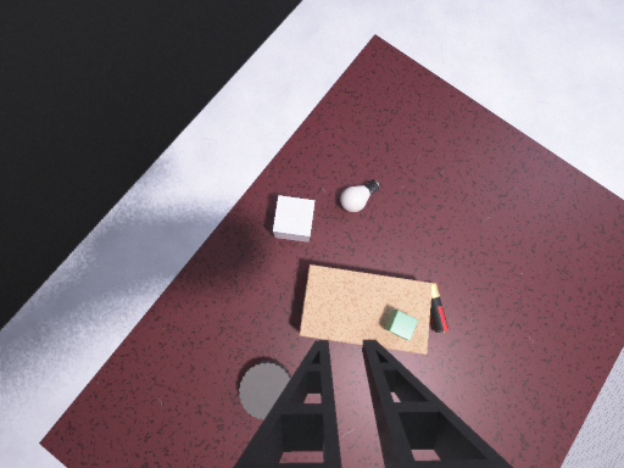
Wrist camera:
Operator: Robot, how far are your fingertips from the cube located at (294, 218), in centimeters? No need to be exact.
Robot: 25 centimeters.
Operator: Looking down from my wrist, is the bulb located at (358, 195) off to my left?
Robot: No.
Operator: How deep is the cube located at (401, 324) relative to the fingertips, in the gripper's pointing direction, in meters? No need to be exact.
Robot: 0.18 meters.
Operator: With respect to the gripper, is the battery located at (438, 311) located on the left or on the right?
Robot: Right.
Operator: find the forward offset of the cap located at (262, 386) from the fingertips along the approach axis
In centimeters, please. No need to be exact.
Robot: 18 centimeters.
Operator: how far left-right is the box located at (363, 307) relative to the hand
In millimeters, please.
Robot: Right: 42 millimeters.
